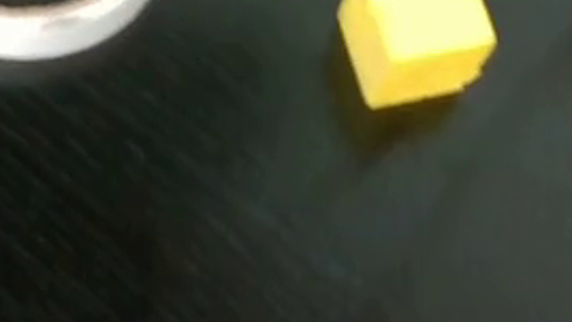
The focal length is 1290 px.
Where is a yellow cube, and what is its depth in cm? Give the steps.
Pixel: (417, 30)
Edge pixels: (345, 40), (485, 11)
Apparent size = sqrt((485 - 345)**2 + (40 - 11)**2) = 143 px
Real size ~ 4.5 cm
Distance = focal length * real size / apparent size = 1290 * 4.5 / 143 = 40.6 cm
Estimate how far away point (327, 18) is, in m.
0.41
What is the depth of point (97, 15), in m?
0.37
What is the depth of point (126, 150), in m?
0.38
